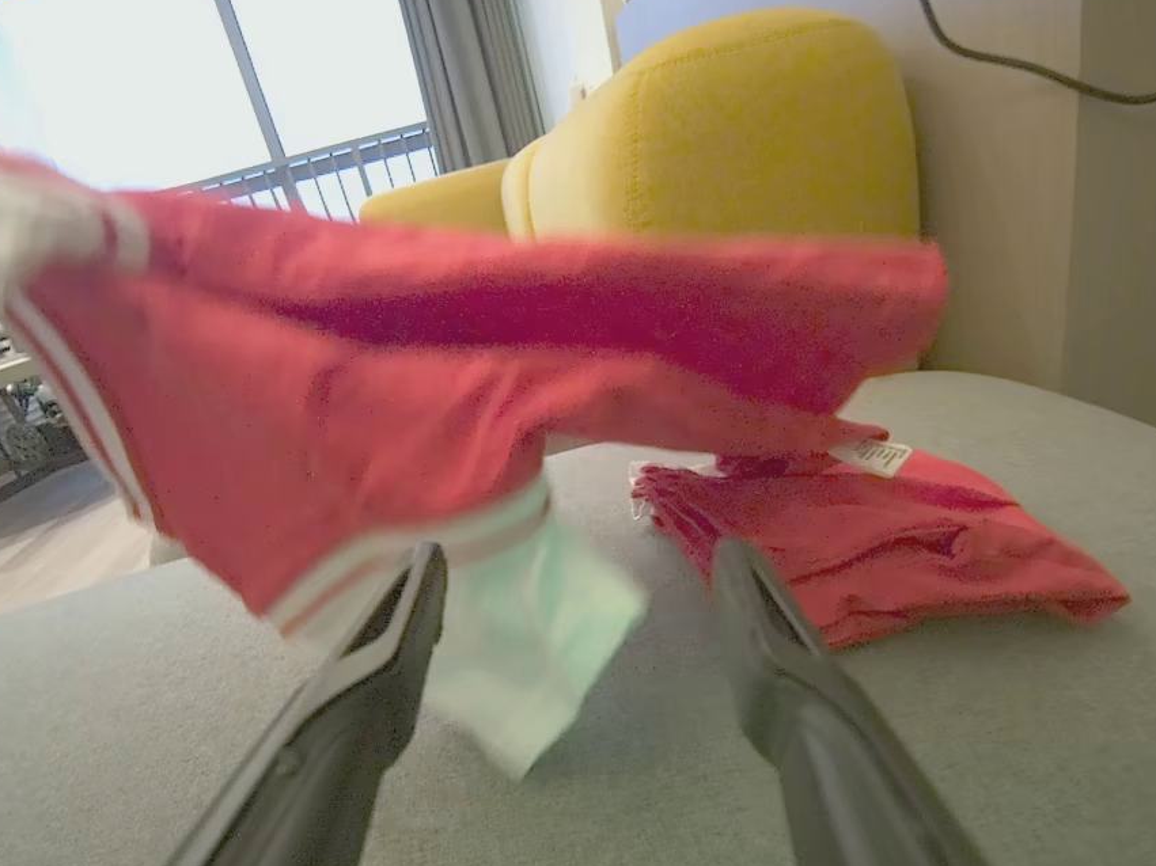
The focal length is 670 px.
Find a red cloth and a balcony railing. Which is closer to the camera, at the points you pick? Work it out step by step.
Red cloth: pixel (902, 549), depth ~ 28.4 cm
Balcony railing: pixel (329, 179), depth ~ 362.0 cm
Depths: 28.4 < 362.0
Closer to the camera: red cloth
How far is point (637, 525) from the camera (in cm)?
39.6
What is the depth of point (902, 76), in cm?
60.6
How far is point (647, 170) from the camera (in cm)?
61.1
